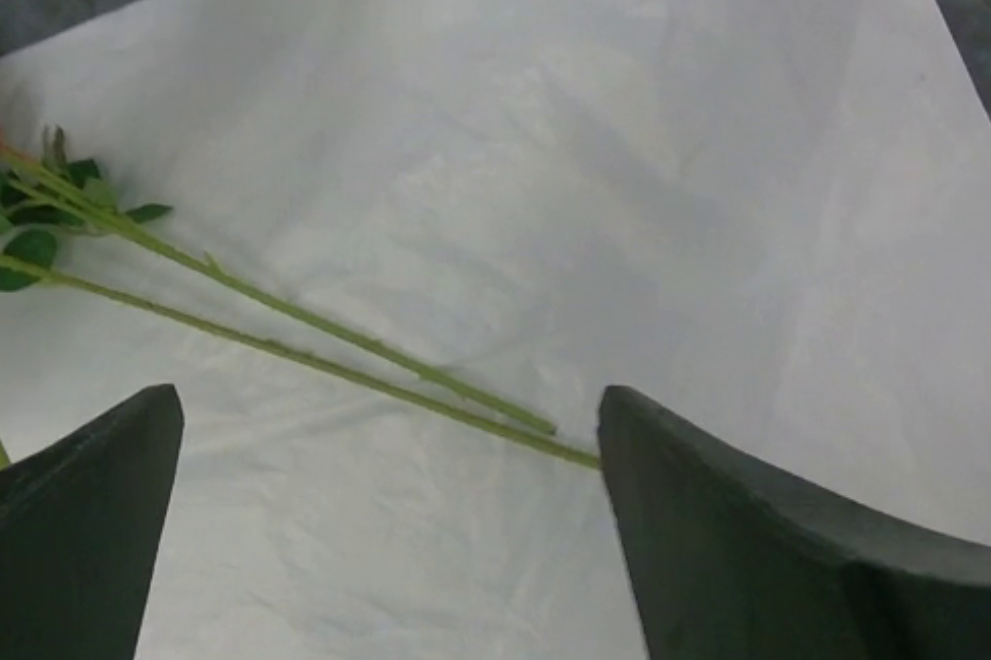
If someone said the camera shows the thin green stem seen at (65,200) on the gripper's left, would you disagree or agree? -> agree
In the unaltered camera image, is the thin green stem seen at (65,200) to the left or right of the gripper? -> left
